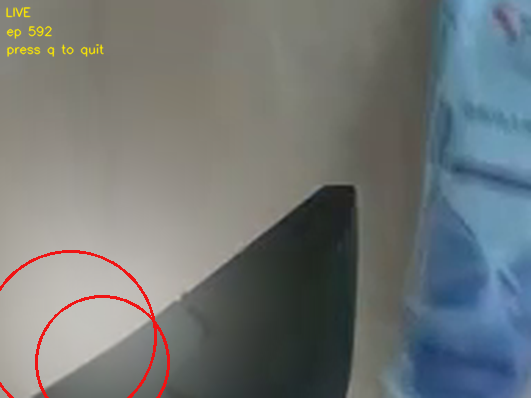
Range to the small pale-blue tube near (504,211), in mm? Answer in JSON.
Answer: {"result_mm": 132}
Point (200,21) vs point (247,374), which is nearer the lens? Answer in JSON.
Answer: {"result": "point (247,374)"}
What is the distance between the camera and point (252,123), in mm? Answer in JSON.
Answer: {"result_mm": 143}
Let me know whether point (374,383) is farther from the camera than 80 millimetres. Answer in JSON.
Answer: {"result": true}
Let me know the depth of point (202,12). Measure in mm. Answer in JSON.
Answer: {"result_mm": 138}
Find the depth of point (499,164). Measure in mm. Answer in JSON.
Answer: {"result_mm": 133}
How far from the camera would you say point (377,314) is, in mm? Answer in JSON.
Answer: {"result_mm": 151}
